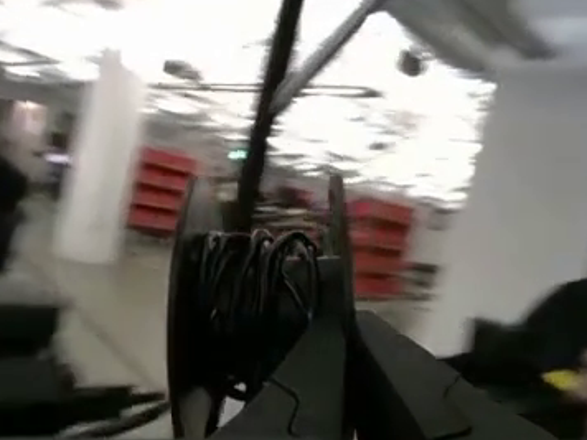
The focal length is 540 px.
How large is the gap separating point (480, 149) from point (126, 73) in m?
3.31

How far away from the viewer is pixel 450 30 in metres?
3.65

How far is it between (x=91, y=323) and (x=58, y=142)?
75.23 inches

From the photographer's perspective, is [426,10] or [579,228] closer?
[579,228]

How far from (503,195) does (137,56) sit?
354.5cm

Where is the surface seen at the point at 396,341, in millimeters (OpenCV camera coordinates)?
(16, 20, 85)

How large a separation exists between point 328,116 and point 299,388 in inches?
192.70

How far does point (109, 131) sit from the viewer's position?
199.31 inches

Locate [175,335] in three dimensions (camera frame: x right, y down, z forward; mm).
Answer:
(-25, 24, 111)

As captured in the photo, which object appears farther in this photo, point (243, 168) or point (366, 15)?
point (243, 168)

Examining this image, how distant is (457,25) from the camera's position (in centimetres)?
358.0

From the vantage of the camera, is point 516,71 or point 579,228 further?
point 516,71

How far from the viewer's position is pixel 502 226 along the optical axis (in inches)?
135.61

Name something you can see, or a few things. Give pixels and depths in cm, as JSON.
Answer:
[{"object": "reel", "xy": [253, 310], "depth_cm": 11.2}]

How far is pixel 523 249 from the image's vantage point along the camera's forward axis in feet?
10.91

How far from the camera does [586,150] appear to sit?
123.17 inches

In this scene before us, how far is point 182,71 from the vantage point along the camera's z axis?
5144mm

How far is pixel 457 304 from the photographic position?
3.62 meters
